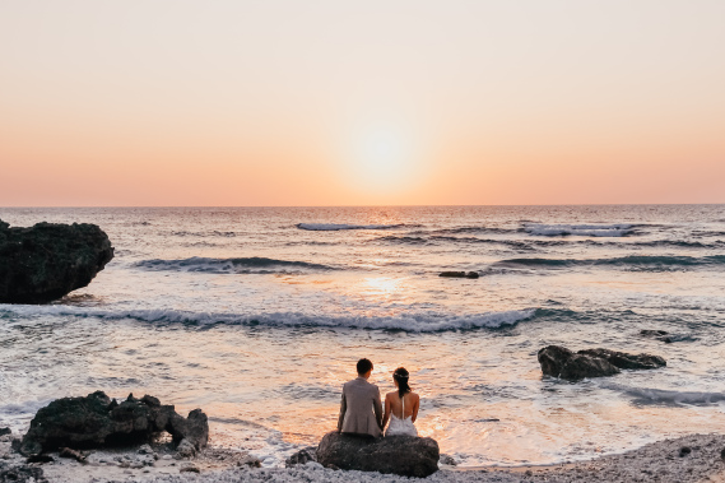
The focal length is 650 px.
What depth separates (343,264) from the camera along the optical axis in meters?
45.5

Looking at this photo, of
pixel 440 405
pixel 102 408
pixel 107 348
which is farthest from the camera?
pixel 107 348

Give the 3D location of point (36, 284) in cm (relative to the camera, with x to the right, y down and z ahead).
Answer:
(-1274, 167, 2587)

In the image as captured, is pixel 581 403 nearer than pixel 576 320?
Yes

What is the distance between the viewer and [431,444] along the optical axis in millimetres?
8880

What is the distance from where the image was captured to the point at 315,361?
17.4m

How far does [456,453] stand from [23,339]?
14812mm

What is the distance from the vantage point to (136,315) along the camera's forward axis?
2406 cm

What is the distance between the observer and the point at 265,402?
44.0 ft

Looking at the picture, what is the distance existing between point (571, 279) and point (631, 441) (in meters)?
25.2

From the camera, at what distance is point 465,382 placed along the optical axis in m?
15.0

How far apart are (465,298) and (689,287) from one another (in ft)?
38.6

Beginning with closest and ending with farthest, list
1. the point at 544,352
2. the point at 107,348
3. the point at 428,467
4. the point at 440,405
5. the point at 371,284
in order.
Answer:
the point at 428,467 → the point at 440,405 → the point at 544,352 → the point at 107,348 → the point at 371,284

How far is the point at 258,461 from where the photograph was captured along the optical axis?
9.66 meters

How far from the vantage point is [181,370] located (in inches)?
636

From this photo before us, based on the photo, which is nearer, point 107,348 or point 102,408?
point 102,408

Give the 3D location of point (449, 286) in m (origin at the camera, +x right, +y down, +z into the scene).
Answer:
(4.45, 2.27, 33.10)

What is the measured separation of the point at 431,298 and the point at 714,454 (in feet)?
62.4

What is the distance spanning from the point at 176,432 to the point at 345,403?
3043 millimetres

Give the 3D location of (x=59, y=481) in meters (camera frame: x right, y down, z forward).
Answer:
(-3.77, 2.98, 8.37)

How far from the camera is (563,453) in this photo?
10.5m

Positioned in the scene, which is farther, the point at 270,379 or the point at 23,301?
the point at 23,301

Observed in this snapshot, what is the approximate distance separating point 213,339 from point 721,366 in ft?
46.4
